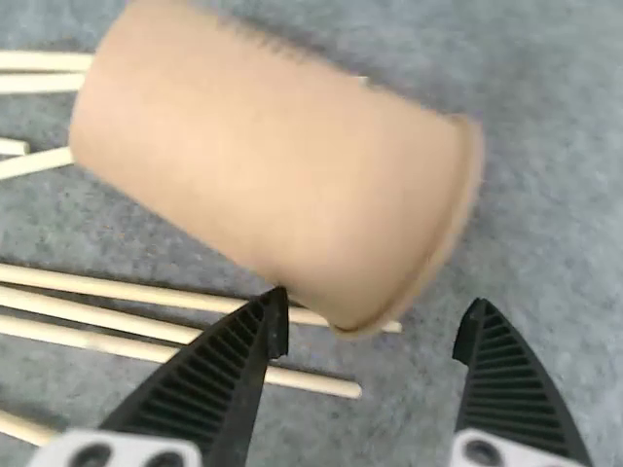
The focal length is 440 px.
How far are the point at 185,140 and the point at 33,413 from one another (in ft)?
0.375

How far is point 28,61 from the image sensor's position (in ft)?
0.463

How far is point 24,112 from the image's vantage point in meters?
0.144

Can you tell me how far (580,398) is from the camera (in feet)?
0.674

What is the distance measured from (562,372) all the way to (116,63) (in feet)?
0.702

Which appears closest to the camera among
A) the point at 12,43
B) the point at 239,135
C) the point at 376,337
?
the point at 239,135

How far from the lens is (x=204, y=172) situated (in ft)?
0.377

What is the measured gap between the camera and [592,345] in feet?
0.671

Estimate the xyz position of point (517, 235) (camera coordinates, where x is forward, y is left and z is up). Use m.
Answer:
(0.191, -0.085, -0.001)

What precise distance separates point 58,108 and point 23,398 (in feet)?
0.326

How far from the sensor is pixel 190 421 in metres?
0.083

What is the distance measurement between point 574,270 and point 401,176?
13.2cm

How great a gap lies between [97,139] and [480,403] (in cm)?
11.3

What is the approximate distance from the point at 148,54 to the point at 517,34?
0.490 feet

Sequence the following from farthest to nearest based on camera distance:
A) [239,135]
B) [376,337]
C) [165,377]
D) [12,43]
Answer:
[376,337] > [12,43] > [239,135] > [165,377]

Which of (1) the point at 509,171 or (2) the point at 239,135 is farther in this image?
(1) the point at 509,171

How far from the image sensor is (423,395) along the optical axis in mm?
186

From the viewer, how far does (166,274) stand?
158 mm

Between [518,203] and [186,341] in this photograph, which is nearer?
[186,341]

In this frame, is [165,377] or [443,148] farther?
[443,148]

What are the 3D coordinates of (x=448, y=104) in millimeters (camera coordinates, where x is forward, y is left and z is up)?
(178, -52, 53)

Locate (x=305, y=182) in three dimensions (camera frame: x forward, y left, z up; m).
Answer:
(0.111, 0.004, 0.013)

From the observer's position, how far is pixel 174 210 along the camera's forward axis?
0.126 meters
